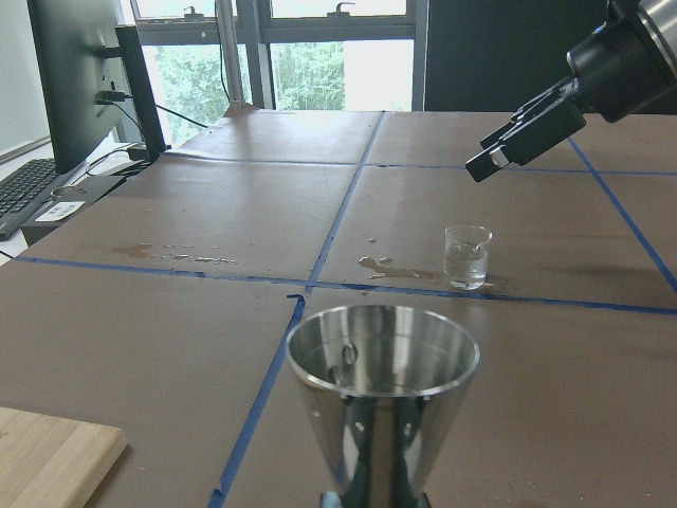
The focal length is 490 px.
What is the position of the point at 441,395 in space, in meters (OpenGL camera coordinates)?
(0.036, -0.049, -0.172)

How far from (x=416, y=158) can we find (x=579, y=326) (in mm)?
522

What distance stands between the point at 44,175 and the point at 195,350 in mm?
916

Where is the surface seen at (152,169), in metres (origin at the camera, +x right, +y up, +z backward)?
(-0.347, 0.162, -0.917)

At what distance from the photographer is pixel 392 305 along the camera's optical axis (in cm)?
52.5

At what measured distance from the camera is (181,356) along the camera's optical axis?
0.465 metres

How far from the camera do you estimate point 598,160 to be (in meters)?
0.880

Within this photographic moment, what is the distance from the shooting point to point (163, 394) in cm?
42.2

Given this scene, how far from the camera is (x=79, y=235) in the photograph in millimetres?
691

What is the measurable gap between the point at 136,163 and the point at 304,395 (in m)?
1.024

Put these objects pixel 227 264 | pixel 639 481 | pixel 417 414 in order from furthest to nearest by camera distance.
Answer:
pixel 227 264 > pixel 639 481 > pixel 417 414

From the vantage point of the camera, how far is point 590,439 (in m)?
0.366

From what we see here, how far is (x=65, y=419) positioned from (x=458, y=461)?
299 mm

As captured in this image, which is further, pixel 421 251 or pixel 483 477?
pixel 421 251

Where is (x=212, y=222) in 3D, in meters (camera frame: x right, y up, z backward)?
(-0.185, 0.050, -0.715)

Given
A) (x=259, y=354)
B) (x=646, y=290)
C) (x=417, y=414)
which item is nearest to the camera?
(x=417, y=414)

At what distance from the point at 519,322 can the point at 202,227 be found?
44.4 centimetres

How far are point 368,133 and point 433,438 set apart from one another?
959mm

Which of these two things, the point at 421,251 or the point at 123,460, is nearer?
the point at 123,460

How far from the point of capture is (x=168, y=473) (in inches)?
13.94

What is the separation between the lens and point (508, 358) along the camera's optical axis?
17.57 inches

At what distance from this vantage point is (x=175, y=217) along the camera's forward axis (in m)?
0.734

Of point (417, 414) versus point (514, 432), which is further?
point (514, 432)
